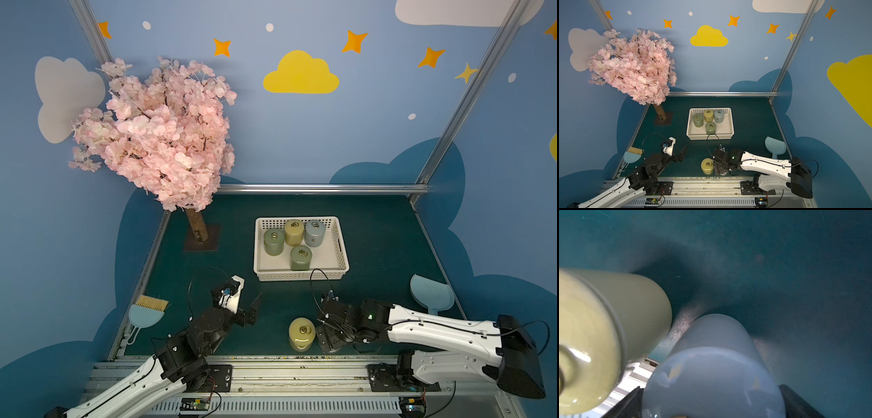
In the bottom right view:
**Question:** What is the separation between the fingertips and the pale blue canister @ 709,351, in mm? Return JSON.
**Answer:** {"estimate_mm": 45}

